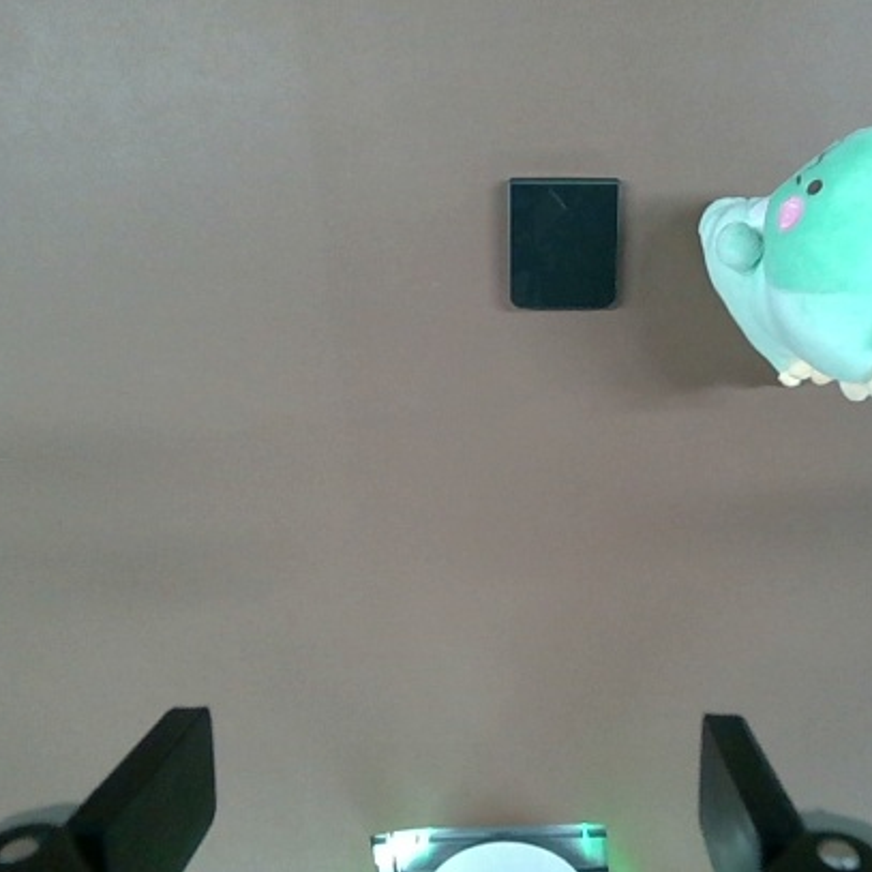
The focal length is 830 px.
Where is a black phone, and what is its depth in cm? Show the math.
Pixel: (562, 241)
Edge pixels: (565, 178), (565, 309)
Size in pixels = 309 - 178 = 131 px
Actual size: about 8.5 cm
Distance from the camera = focal length * actual size / size in pixels = 830 * 8.5 / 131 = 53.9 cm
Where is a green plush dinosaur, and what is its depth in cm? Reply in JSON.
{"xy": [858, 260], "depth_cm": 38.9}
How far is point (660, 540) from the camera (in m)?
0.621
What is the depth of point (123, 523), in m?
0.619
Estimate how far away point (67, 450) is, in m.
0.602
